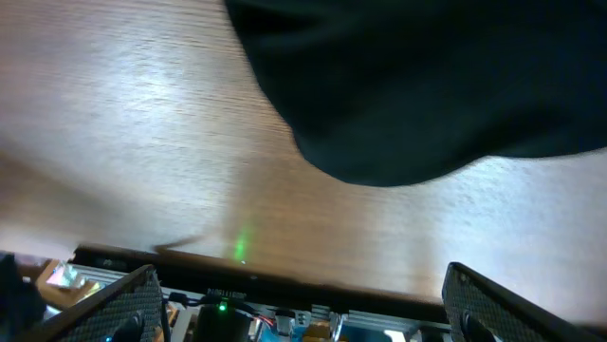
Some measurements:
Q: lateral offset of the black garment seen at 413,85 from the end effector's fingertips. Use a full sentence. The side-to-side move that centers the gripper on the black garment seen at 413,85 is 4.3 cm to the right.
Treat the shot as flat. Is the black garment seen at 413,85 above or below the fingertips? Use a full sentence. In the shot, the black garment seen at 413,85 is above the fingertips.
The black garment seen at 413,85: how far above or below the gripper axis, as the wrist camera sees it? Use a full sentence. The vertical component of the black garment seen at 413,85's offset from the gripper axis, in the wrist image, is 5.0 cm up.
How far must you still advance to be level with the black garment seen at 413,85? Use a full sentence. The forward distance from the fingertips along the tool axis to the black garment seen at 413,85 is 5.1 cm.
